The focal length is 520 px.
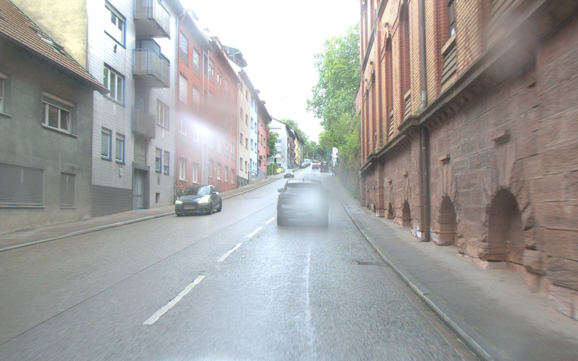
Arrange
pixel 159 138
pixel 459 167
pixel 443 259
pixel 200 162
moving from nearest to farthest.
1. pixel 443 259
2. pixel 459 167
3. pixel 159 138
4. pixel 200 162

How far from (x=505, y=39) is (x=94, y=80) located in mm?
17898

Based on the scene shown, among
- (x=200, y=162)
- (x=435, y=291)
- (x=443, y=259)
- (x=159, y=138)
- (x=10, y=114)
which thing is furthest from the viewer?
(x=200, y=162)

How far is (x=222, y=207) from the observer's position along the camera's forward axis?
2782 centimetres

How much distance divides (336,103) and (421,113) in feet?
215

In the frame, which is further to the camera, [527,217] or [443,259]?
[443,259]

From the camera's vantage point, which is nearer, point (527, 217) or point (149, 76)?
point (527, 217)

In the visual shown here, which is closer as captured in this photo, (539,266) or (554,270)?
(554,270)

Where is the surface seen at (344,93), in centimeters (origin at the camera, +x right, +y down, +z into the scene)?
(805, -1218, 7587)

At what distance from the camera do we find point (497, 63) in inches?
296

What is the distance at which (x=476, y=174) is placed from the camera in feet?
30.3

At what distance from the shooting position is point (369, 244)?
1337 cm

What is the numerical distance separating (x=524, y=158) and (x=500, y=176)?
89 cm

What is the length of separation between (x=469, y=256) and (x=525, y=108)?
346 cm

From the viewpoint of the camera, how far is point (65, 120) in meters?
20.3

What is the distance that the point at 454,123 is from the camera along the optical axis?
1059 cm

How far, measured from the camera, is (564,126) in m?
5.57

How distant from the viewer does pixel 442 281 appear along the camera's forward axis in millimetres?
7668

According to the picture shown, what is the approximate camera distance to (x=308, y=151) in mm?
17369

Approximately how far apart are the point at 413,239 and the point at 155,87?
66.7 feet

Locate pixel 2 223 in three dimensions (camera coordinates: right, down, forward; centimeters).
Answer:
(-852, 123, 1548)

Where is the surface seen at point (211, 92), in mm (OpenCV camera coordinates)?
(-6681, -7267, 44688)

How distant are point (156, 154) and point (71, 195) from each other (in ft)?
33.8
